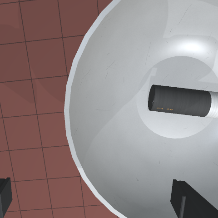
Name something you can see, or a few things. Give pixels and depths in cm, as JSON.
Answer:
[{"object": "battery", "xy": [196, 102], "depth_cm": 18.1}, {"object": "bowl", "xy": [178, 146], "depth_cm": 21.1}]

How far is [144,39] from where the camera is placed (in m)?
0.183

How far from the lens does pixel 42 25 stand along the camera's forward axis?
0.193 meters

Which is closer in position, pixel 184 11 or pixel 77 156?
pixel 77 156

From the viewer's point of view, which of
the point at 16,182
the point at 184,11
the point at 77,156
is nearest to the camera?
the point at 77,156

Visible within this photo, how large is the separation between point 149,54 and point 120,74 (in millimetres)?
29

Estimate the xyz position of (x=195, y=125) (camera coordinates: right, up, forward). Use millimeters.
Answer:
(75, -15, 210)

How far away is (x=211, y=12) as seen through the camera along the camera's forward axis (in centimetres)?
17.1

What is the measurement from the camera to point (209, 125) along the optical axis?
0.688 feet

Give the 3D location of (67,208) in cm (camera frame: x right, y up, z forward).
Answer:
(-4.0, -9.8, 22.8)

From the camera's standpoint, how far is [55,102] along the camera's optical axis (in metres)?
0.206

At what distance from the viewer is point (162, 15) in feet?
0.555

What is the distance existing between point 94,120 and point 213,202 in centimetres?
10.9

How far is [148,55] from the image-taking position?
19.4cm

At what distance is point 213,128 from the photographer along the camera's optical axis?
0.209 meters

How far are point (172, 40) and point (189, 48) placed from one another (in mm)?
16

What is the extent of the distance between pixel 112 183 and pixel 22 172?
9.8 cm
